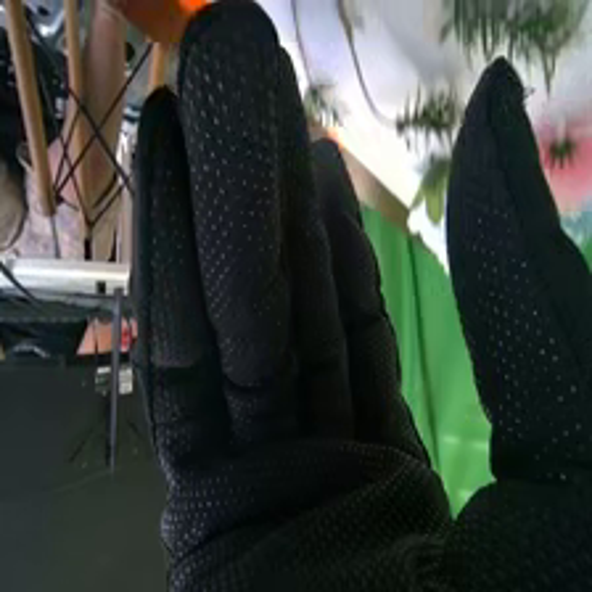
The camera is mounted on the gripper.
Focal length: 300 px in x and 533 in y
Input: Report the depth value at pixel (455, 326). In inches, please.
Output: Approximately 49.7 in.
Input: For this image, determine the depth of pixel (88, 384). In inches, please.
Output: Estimated at 26.3 in.
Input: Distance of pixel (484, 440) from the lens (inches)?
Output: It's roughly 46.6 in from the lens.
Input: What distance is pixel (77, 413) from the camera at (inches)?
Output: It's 25.5 in away.
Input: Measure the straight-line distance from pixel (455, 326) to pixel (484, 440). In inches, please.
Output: Best guess: 10.8 in.
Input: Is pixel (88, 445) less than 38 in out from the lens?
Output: yes
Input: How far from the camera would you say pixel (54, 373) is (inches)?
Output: 25.1 in or so.
